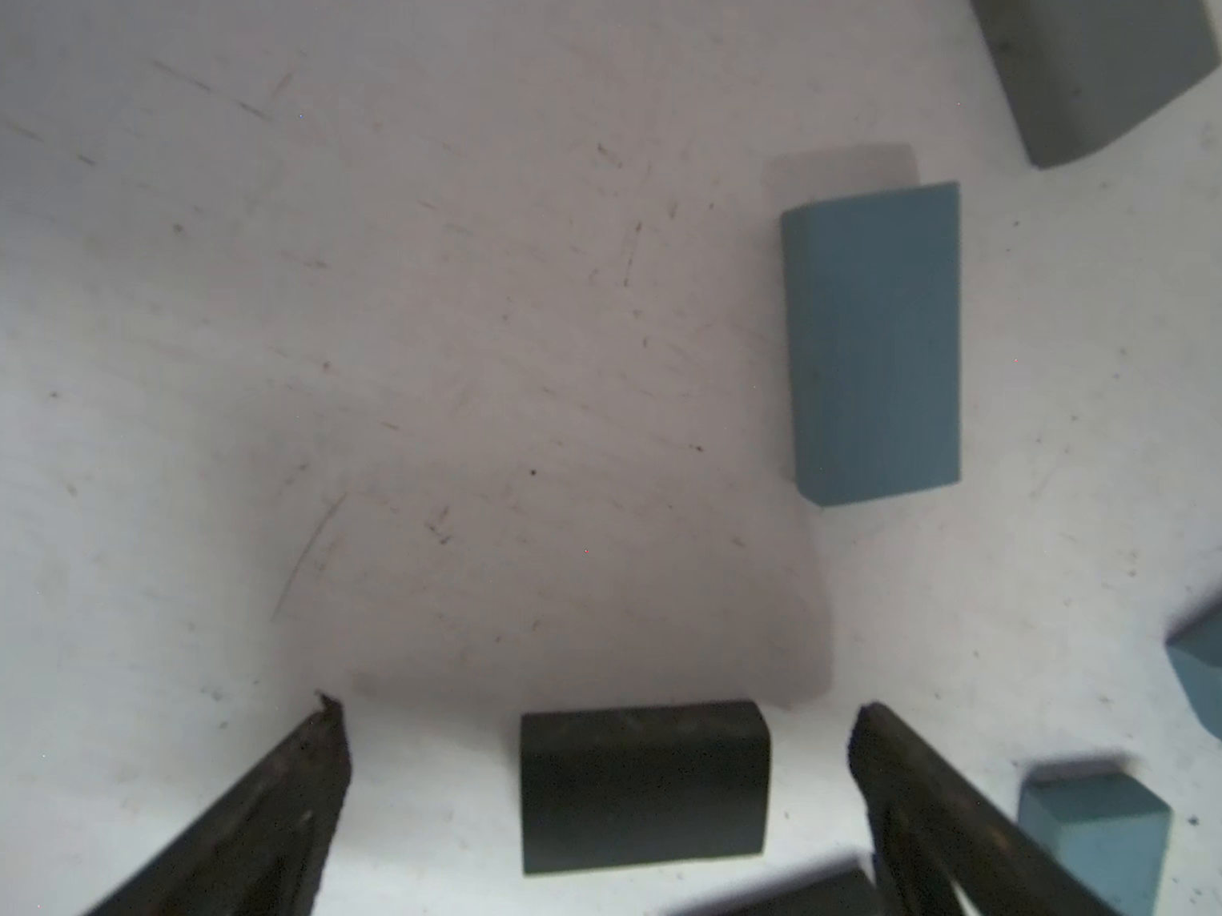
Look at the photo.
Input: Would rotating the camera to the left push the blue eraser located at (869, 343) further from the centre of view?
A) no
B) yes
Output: B
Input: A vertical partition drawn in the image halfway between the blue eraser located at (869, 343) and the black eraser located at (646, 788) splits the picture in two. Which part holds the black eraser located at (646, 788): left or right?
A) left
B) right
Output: A
